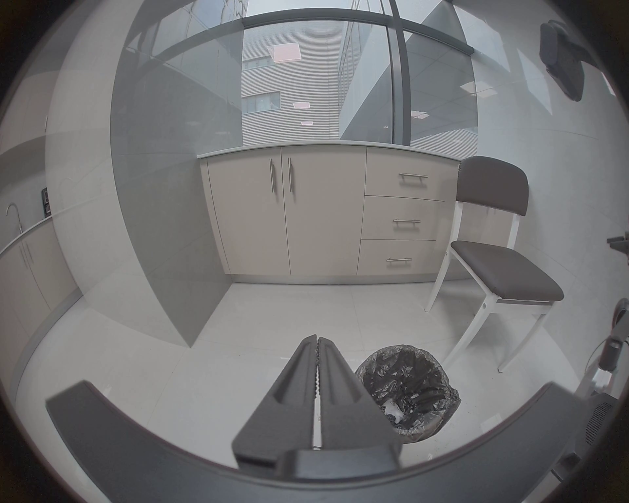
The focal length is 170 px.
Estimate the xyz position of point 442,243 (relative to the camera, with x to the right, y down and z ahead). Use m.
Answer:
(0.743, -0.052, 0.834)

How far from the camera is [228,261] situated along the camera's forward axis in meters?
0.930

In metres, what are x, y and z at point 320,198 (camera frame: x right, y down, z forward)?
(0.030, -0.247, 0.761)

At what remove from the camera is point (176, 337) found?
22.53 inches

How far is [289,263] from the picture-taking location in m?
0.927

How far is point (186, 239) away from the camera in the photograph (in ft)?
2.092

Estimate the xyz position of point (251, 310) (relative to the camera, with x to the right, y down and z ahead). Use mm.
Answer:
(-339, 316, 859)

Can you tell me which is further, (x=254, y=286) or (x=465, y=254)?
(x=254, y=286)

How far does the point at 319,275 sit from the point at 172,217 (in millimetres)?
806

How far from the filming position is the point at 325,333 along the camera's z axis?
0.737 meters

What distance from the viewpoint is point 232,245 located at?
0.883m

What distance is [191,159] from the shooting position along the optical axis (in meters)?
0.610

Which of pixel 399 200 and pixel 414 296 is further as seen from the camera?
pixel 414 296

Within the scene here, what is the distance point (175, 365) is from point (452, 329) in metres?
1.312

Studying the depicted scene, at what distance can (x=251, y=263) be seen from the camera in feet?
3.061

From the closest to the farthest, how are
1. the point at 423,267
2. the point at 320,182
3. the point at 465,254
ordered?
1. the point at 465,254
2. the point at 320,182
3. the point at 423,267

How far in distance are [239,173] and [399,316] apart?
41.79 inches

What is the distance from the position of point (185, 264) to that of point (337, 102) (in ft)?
4.384

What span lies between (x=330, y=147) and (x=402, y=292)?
895 mm

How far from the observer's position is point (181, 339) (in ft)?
1.886

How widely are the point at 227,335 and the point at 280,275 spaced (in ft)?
1.410

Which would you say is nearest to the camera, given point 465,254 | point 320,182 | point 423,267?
point 465,254

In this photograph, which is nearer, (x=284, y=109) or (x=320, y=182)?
(x=320, y=182)
